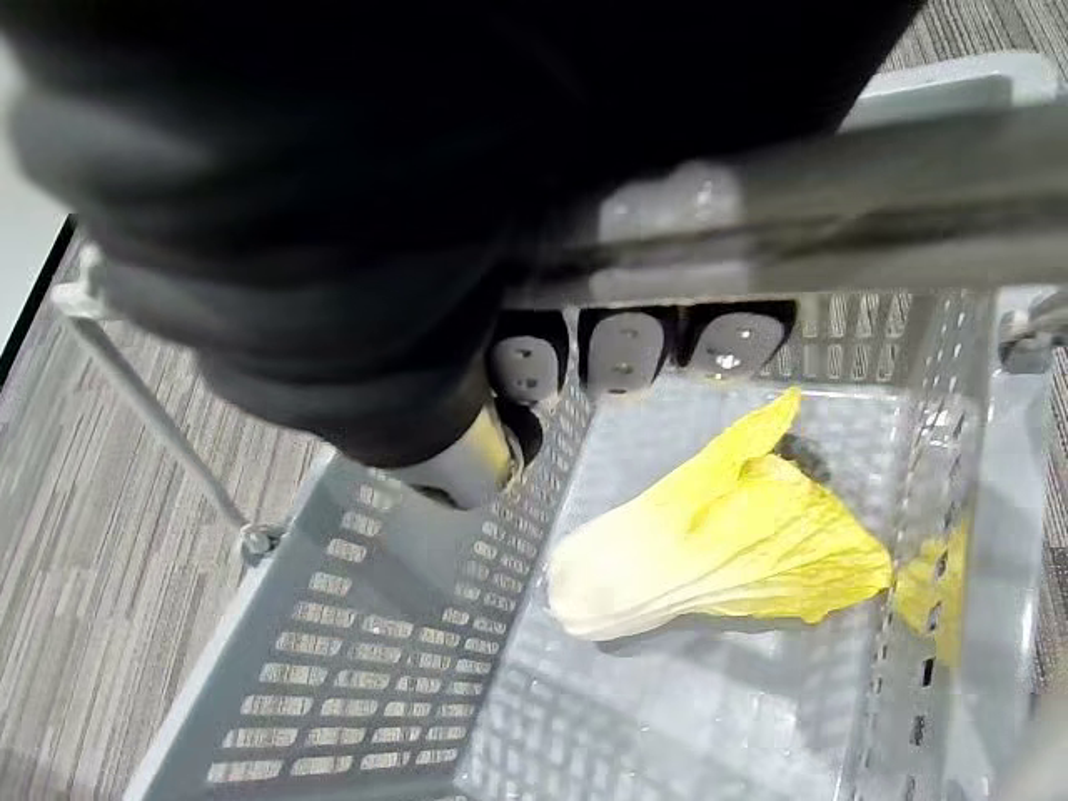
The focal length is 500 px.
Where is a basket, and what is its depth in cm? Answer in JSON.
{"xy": [387, 659], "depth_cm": 27.5}
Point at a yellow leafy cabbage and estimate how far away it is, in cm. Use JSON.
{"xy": [736, 534], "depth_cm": 27.1}
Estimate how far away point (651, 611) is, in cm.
29.6
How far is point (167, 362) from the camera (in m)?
1.406
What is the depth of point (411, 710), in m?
0.299
